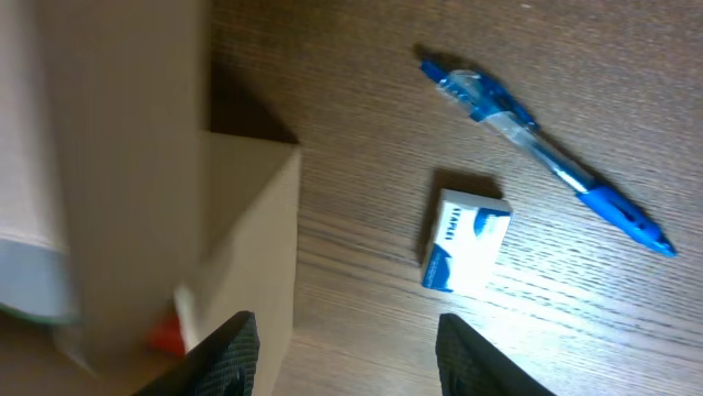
**Question:** You're looking through the wrist camera. How would you move to aim straight at the blue pen at pixel (477, 92)?
**Answer:** right by 51mm and up by 50mm

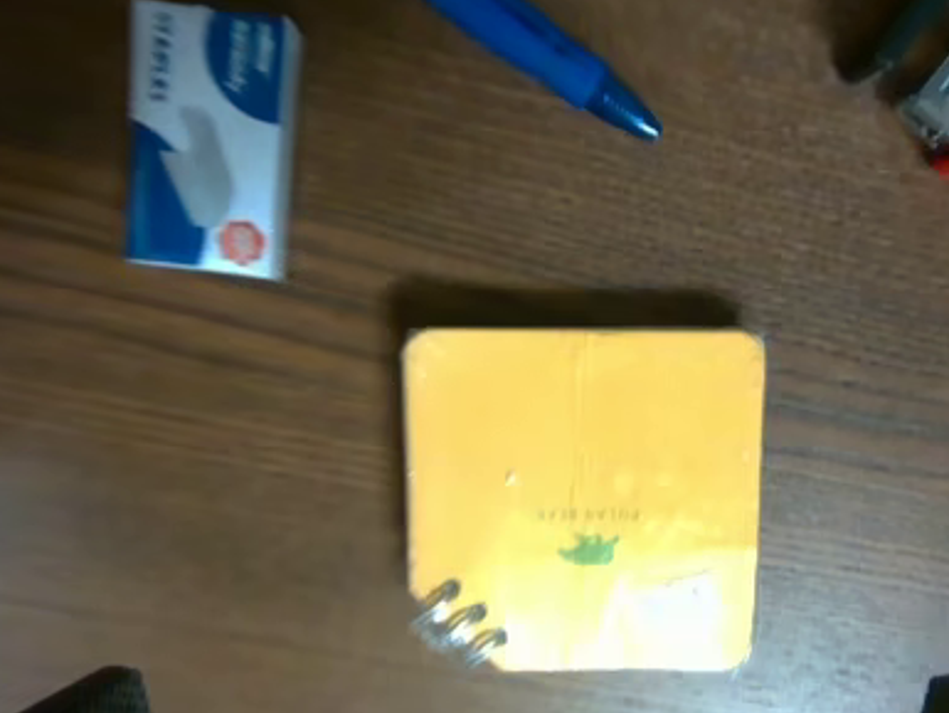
**Question:** You're looking through the wrist camera. How would you move to aim straight at the blue pen at pixel (526, 30)?
**Answer:** left by 3mm and up by 75mm

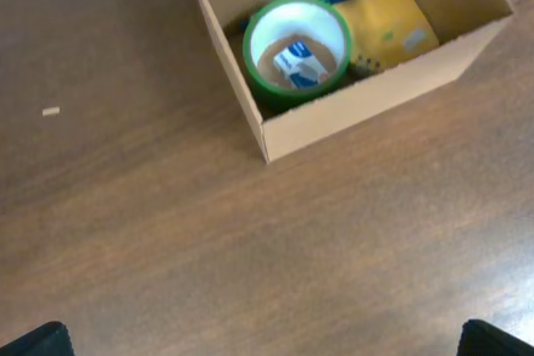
**Question:** You're looking through the wrist camera. How would you move to aim straight at the green tape roll at pixel (295, 16)?
**Answer:** right by 22mm and up by 65mm

